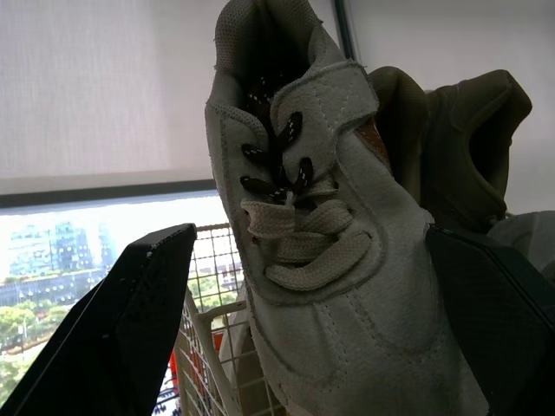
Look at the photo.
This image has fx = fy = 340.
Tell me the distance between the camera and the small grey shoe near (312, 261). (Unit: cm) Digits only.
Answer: 10.3
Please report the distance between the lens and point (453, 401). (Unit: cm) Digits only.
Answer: 9.0
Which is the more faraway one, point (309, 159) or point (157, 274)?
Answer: point (309, 159)
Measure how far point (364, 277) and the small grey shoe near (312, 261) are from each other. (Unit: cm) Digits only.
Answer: 1.6
